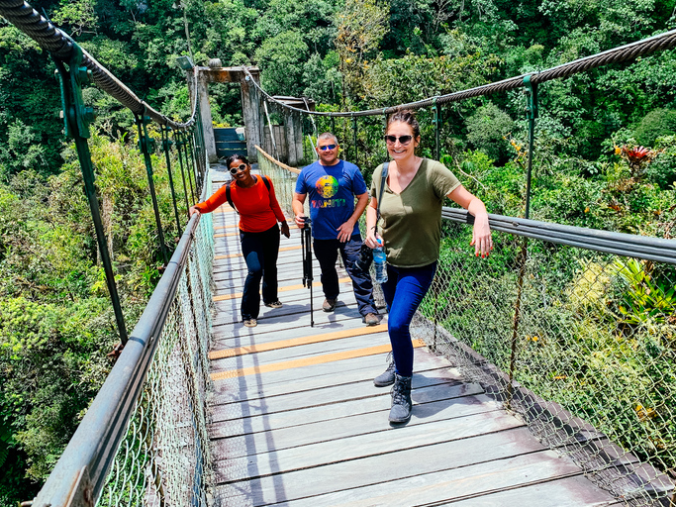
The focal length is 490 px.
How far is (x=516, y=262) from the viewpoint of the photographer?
83.8 inches

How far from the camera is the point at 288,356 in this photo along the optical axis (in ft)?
8.94

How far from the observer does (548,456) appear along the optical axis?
1770 mm

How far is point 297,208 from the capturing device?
311 centimetres

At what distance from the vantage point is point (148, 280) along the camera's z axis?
11.1 metres

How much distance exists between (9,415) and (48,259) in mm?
4273

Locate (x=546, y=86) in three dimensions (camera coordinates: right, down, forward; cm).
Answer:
(764, -610, 1761)

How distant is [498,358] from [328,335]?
3.40 feet

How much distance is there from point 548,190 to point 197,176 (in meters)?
7.77

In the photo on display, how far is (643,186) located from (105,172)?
1209 cm

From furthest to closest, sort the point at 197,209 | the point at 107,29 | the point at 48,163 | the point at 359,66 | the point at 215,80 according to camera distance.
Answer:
the point at 107,29 → the point at 48,163 → the point at 359,66 → the point at 215,80 → the point at 197,209

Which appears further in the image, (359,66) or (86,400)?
(359,66)

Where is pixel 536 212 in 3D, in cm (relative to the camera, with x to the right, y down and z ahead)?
(386, -80, 934)

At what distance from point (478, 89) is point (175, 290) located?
1.53 metres

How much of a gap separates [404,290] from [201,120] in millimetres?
9821

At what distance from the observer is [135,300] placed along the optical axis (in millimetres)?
11371

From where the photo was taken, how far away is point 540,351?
2.33m

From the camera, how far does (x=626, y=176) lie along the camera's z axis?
30.2 feet

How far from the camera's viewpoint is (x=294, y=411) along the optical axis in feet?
7.19

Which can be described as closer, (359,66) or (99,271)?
(99,271)

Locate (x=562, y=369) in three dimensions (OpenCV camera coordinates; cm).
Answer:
(136, 70, 291)

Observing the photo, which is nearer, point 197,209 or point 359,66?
point 197,209

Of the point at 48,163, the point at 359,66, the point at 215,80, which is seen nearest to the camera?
the point at 215,80
